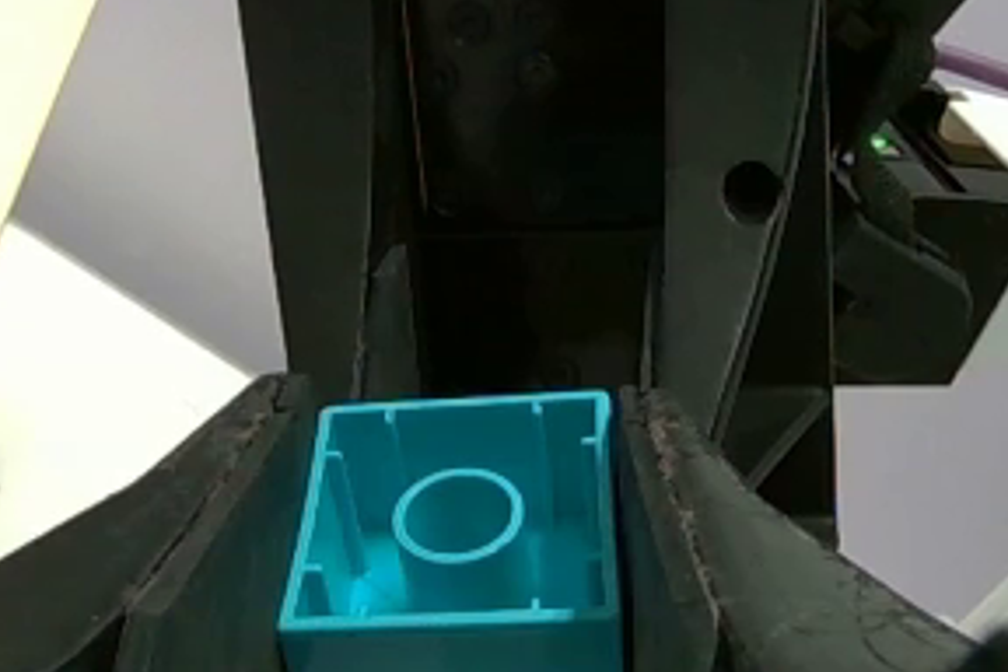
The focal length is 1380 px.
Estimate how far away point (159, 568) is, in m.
0.093
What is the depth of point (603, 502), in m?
0.133
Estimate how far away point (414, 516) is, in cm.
13.2
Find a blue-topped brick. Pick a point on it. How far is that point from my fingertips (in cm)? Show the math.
Where the fingertips would meet: at (463, 413), depth ~ 14.9 cm
Blue-topped brick: at (449, 603), depth ~ 12.7 cm
Forward = object depth - fingertip depth = 12.7 - 14.9 = -2.2 cm
Right of the fingertips ~ 0.0 cm
Down from the fingertips ~ 1.5 cm
Straight-line distance = sqrt(forward**2 + right**2 + down**2) = sqrt((-2.2)**2 + 0.0**2 + 1.5**2) = 2.7 cm
